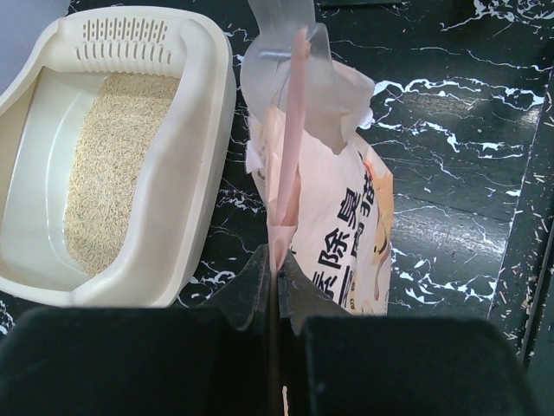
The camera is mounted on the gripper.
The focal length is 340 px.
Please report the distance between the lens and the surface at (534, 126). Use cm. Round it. Somewhere near 36 cm.
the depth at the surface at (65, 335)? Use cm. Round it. Roughly 3 cm from the viewpoint.
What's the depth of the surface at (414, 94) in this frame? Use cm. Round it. About 40 cm from the camera.
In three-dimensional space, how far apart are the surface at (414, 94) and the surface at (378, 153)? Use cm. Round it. I'd say 8 cm.
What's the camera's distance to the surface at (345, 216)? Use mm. Maybe 203 mm.
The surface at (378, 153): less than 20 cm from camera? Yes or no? no
